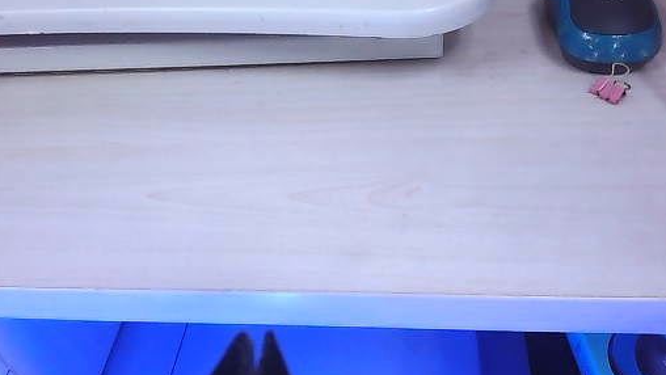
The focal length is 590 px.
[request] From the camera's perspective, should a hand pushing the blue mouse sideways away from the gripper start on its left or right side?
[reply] left
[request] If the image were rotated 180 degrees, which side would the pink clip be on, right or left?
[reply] left
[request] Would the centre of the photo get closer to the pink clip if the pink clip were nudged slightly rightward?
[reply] no
